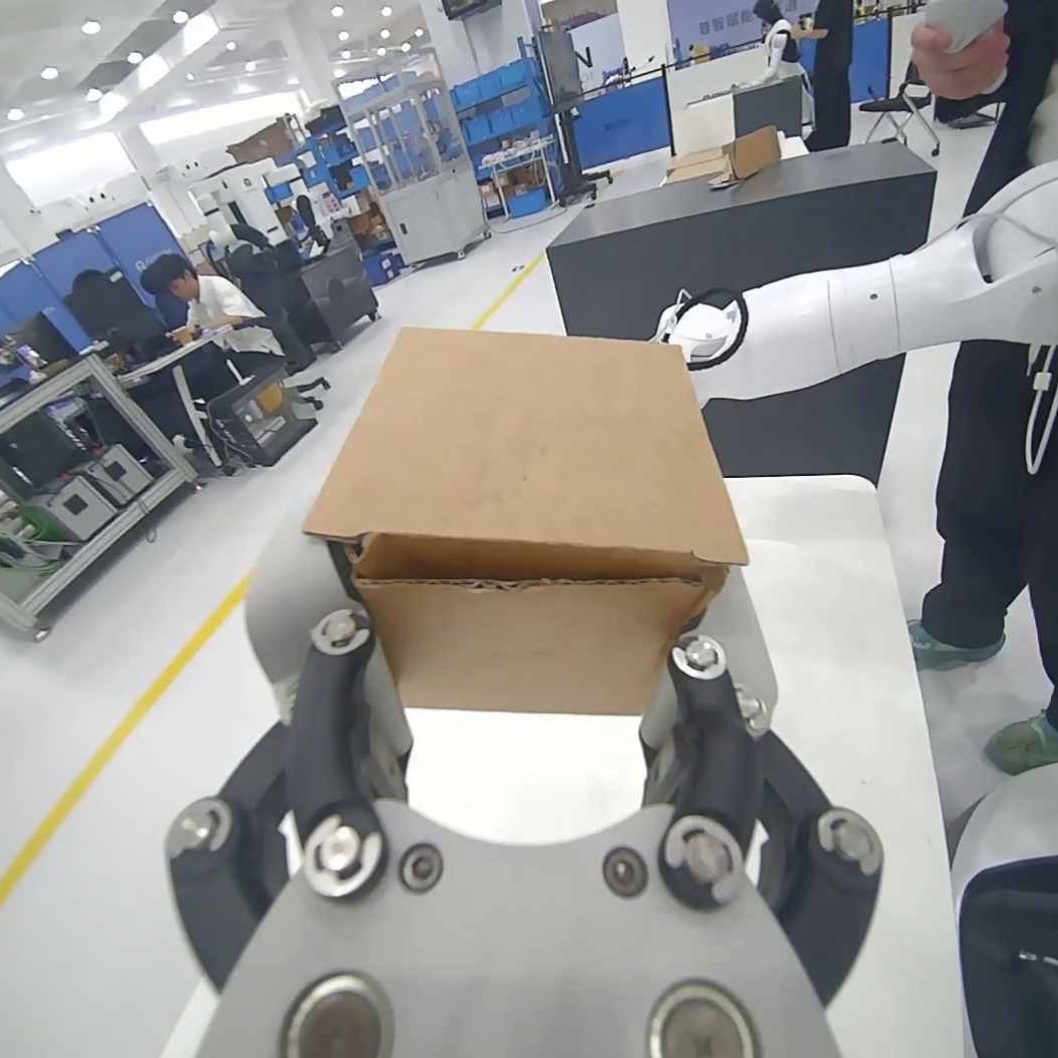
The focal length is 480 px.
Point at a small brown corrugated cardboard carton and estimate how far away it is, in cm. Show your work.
Position in the image: (526, 501)
Opposite edges: (309, 513), (741, 532)
Span in the image = sqrt((741 - 309)^2 + (532 - 513)^2) = 432 px
Physical span: about 8.5 cm
Depth = focal length * physical span / span in the image = 480 * 8.5 / 432 = 9.4 cm
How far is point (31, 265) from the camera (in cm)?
372.4
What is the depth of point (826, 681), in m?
0.446
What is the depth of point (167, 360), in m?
2.470
